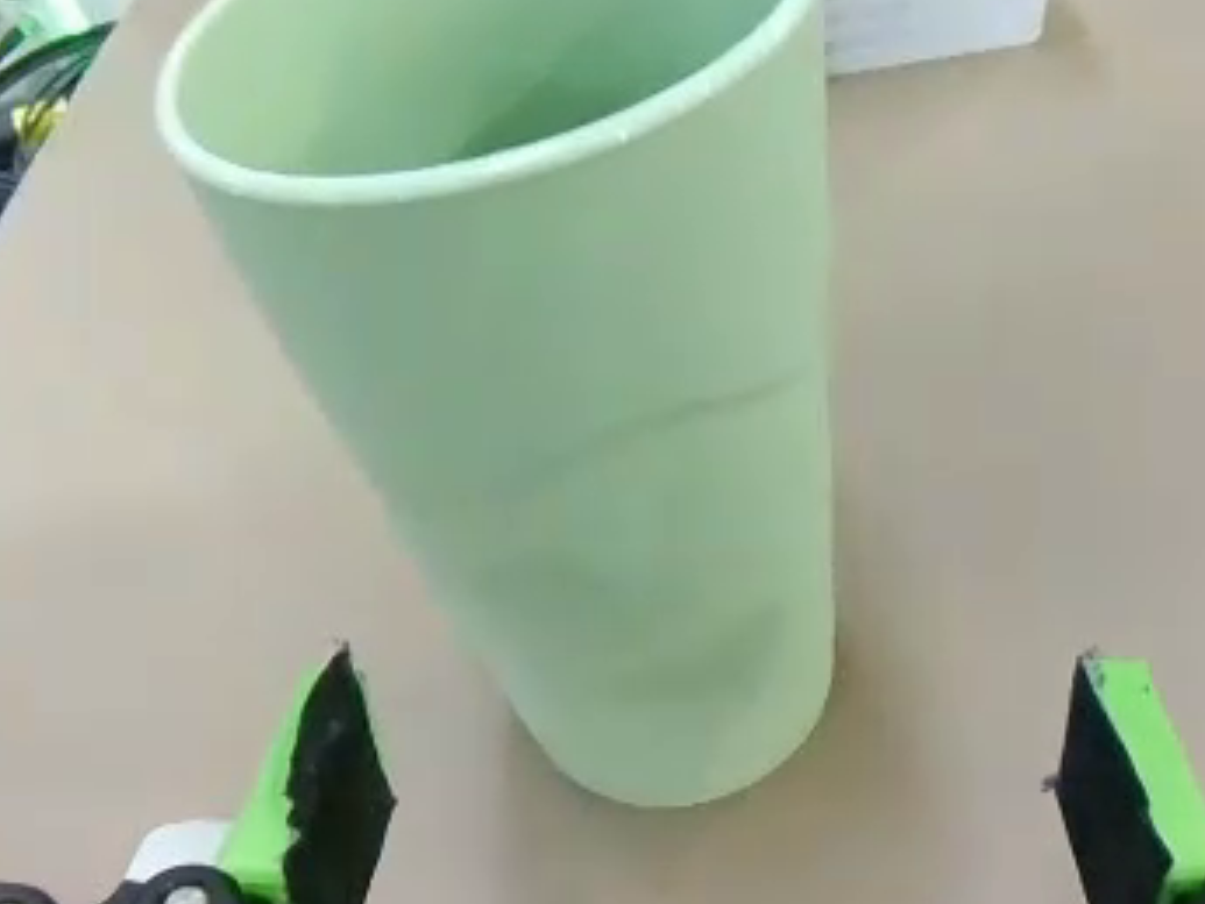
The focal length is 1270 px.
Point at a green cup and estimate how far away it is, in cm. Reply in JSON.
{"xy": [550, 305], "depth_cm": 13.4}
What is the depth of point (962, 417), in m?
0.299
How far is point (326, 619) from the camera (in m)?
0.281
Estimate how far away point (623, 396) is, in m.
0.147
